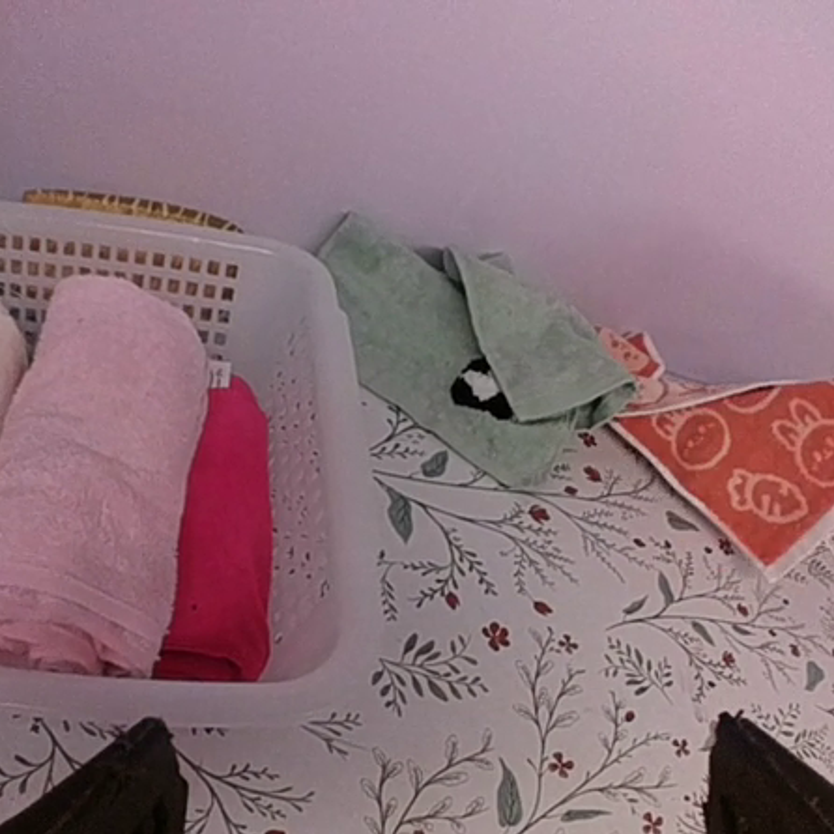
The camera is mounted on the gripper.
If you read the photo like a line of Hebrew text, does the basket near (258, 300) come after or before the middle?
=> after
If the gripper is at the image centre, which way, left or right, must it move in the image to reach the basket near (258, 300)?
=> left
